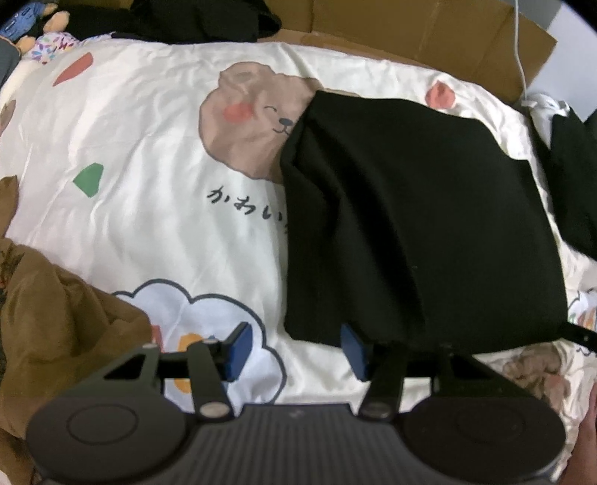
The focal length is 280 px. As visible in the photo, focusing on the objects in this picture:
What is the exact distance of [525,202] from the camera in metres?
0.236

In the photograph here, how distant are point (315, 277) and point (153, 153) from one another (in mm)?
213

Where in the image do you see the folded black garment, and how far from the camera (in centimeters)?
(417, 223), 21.7 centimeters

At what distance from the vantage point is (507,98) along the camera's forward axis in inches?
13.74

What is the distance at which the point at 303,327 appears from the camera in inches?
8.09

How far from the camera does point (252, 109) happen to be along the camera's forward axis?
275 mm

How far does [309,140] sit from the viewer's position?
24.9 centimetres

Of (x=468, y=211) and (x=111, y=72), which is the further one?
(x=111, y=72)

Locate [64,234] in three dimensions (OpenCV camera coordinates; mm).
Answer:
(-244, -30, 215)

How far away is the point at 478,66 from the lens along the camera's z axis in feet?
1.068

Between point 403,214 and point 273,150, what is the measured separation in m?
0.140

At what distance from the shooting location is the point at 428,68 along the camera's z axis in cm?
37.3

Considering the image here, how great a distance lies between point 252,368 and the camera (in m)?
0.201

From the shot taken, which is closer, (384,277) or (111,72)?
(384,277)

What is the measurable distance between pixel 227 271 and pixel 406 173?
18.0 centimetres

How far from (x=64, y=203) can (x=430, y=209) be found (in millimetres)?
380

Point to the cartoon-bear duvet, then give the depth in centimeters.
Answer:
(130, 149), 25.0 centimeters

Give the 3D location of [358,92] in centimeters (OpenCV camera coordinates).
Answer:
(8.0, -22.0, 30.1)

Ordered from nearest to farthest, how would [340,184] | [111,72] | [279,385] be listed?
1. [279,385]
2. [340,184]
3. [111,72]
